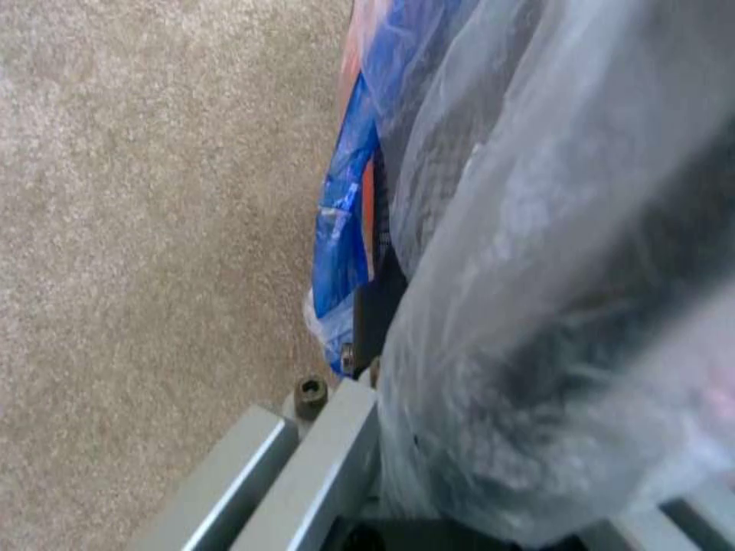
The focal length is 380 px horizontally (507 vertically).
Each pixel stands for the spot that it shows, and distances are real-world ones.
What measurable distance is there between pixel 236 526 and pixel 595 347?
6.4 centimetres

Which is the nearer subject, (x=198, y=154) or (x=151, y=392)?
(x=151, y=392)

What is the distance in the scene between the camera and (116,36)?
0.974 ft

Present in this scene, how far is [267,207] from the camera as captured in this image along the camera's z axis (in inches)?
12.15

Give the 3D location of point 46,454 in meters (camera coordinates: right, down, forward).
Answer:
(-0.225, 0.095, 0.259)

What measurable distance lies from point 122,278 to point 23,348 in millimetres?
72

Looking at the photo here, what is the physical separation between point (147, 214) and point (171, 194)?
0.021m

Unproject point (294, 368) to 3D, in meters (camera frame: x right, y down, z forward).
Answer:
(-0.058, 0.056, 0.298)

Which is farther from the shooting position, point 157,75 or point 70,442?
point 157,75

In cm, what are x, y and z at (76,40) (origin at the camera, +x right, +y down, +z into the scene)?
(-22.8, -13.8, 29.0)

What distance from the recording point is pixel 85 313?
27.3 centimetres

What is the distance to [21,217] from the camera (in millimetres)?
272

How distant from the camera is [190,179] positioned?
11.77 inches

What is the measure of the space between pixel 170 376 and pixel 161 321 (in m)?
0.032

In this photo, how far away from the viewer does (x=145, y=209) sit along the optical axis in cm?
29.0

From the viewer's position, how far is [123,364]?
0.275 m

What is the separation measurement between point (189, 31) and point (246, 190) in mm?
113

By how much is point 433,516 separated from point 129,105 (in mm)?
332

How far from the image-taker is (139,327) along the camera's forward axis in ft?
0.918

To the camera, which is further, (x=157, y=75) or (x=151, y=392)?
(x=157, y=75)

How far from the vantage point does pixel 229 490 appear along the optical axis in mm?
66
